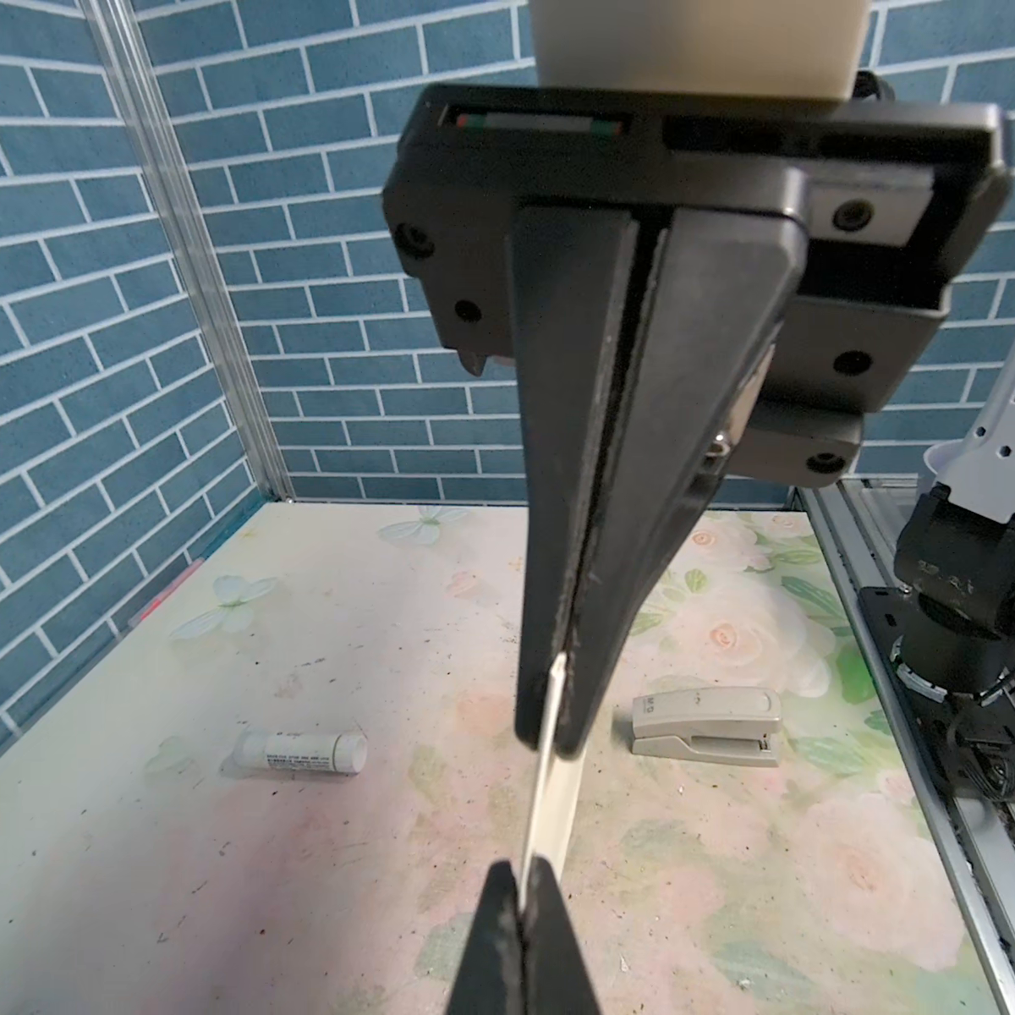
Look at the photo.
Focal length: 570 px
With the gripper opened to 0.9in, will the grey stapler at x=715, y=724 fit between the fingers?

No.

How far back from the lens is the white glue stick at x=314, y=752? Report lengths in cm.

About 42.9cm.

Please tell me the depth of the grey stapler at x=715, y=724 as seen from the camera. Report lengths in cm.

About 39.8cm.

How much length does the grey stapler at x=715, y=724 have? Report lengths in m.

About 0.099m.

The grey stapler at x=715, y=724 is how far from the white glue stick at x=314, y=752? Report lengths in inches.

About 11.6in.

